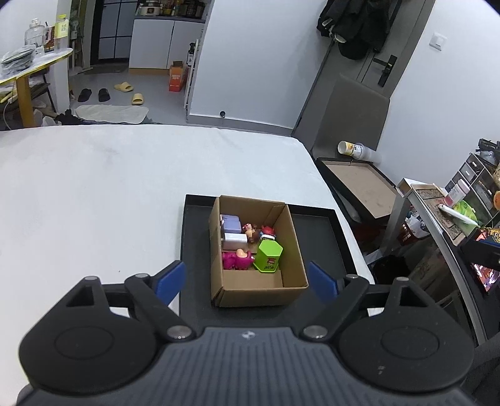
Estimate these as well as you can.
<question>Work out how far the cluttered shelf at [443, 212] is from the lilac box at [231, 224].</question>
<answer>about 57.8 centimetres</answer>
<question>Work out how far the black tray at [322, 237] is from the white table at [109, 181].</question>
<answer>about 59.5 centimetres</answer>
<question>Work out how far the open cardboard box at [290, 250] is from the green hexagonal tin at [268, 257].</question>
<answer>about 4.8 centimetres</answer>
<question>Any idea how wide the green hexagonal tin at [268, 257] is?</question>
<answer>about 4.8 centimetres</answer>
